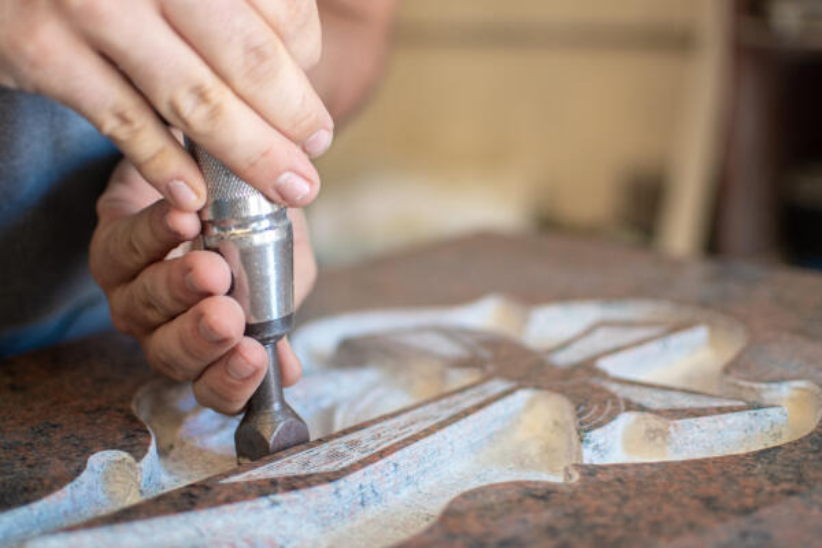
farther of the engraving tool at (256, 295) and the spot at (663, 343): the spot at (663, 343)
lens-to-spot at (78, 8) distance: 39.3cm
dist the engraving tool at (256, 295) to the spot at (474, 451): 10.7cm
